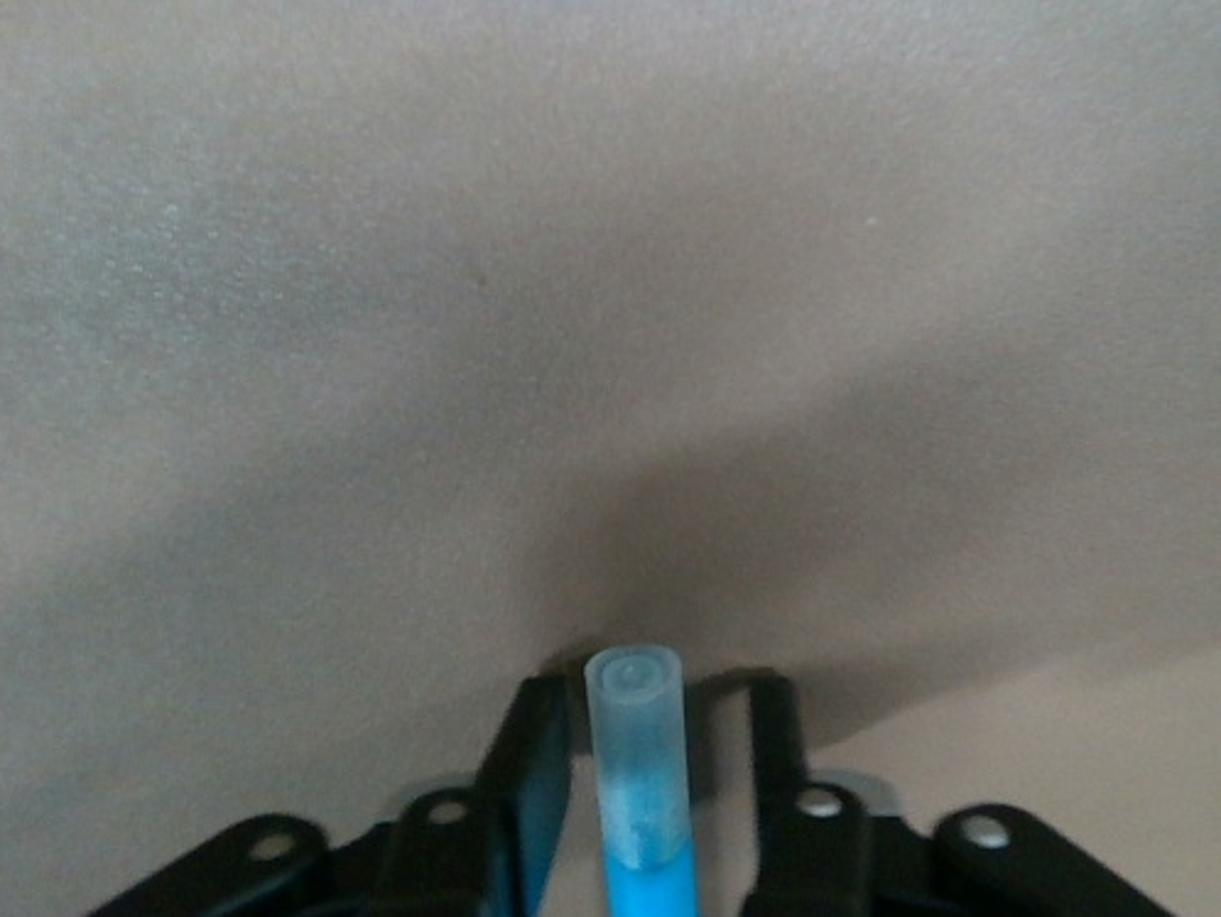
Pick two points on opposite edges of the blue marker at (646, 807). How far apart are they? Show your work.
Actual size ≈ 1.4 cm
Edges: (602, 811), (688, 805)
Size in the image = √((688 − 602)² + (811 − 805)²) = 86 px
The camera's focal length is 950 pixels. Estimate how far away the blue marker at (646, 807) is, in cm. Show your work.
Distance from the camera = focal length × actual size / size in the image = 950 × 1.4 / 86 = 15.5 cm
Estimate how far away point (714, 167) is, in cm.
13.2
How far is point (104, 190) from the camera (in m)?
0.132
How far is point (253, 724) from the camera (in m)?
0.164
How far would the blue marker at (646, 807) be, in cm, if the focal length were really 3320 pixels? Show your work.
Distance from the camera = focal length × actual size / size in the image = 3320 × 1.4 / 86 = 54.0 cm
